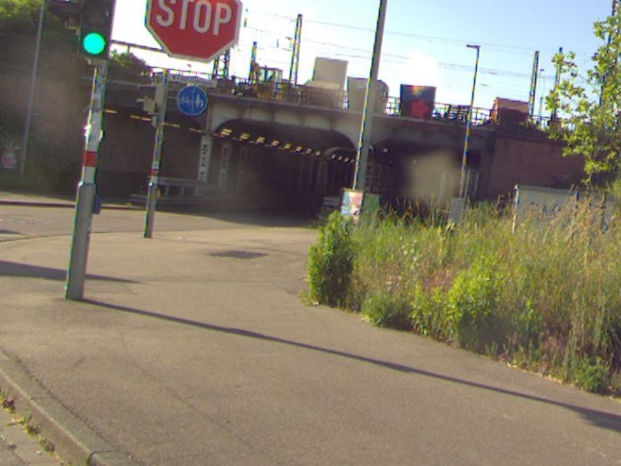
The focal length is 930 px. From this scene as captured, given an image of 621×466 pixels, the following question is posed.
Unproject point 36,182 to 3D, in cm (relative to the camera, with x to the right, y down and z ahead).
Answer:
(-1201, -227, 4684)

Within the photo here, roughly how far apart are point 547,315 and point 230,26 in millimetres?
4321

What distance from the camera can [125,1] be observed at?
10.1m

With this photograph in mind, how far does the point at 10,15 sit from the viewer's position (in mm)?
51297

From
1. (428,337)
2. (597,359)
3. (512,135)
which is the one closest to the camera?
(597,359)

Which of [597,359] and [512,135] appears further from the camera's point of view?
[512,135]

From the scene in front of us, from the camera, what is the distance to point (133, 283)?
11.5 metres

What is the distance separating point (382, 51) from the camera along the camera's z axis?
51.1 ft

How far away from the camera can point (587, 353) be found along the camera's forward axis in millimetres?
7602

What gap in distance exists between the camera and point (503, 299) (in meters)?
8.83

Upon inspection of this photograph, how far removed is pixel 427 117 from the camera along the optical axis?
48912 millimetres

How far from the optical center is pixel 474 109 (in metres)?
46.4

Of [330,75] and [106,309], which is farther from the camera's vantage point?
[330,75]

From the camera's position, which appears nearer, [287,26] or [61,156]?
[287,26]

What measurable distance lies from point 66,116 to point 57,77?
73.1 inches

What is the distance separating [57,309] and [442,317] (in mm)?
3507

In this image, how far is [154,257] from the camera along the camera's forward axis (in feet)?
48.9

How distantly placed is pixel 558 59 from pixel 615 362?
1187cm

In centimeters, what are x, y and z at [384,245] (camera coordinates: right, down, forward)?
(97, 16, 1206)

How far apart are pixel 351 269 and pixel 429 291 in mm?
1489

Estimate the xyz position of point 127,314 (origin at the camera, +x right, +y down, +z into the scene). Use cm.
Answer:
(-161, 72, 939)

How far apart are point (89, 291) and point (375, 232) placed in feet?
12.1

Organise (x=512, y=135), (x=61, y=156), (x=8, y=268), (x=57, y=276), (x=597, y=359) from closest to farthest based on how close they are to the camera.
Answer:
(x=597, y=359), (x=57, y=276), (x=8, y=268), (x=512, y=135), (x=61, y=156)
